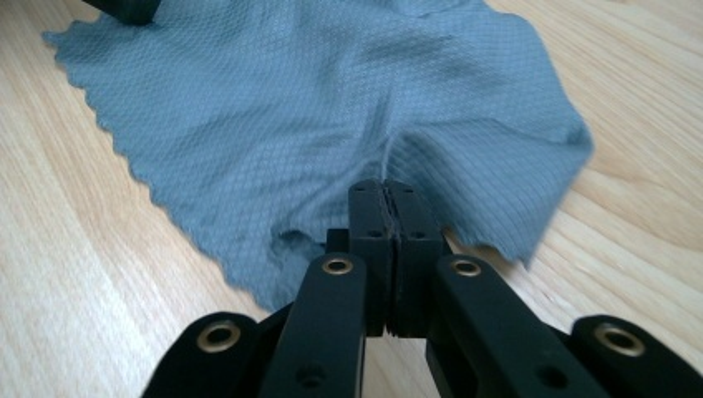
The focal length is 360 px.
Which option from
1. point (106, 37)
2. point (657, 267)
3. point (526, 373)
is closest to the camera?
point (526, 373)

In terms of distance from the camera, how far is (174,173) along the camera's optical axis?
0.129 m

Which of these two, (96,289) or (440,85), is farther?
(440,85)

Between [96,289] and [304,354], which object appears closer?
[304,354]

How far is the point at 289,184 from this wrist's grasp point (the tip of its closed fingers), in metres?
0.037

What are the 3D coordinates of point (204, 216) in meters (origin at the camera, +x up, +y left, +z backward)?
(-0.006, 0.049, -0.122)

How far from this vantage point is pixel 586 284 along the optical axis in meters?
0.119

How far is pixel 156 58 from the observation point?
5.92 inches

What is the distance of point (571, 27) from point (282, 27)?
0.144 meters

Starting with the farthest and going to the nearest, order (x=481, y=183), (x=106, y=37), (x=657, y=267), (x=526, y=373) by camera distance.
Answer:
(x=106, y=37), (x=657, y=267), (x=481, y=183), (x=526, y=373)

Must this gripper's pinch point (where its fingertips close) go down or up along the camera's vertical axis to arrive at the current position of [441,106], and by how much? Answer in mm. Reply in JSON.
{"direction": "up", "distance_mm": 40}

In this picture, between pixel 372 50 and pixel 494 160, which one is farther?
pixel 372 50

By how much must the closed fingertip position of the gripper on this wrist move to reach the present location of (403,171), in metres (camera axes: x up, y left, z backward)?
(0.015, -0.008, -0.005)

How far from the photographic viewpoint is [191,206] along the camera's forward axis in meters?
0.123

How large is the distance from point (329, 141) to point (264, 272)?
55 millimetres

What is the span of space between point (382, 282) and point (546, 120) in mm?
94

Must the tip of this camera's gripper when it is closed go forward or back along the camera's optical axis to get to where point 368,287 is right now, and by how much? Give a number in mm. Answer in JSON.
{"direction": "back", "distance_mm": 34}

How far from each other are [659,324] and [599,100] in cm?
9.5

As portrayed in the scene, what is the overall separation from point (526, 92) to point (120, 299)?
159mm

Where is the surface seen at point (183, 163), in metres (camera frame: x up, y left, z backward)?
(0.013, 0.061, -0.131)

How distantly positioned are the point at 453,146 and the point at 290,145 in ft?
0.201

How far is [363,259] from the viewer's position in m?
0.078

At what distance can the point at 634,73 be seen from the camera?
0.549 feet

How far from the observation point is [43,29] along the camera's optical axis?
6.23 inches

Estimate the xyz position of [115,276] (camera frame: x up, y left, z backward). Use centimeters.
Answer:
(-2.4, 7.3, -11.1)

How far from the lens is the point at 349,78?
145mm

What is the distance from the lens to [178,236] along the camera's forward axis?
0.118m
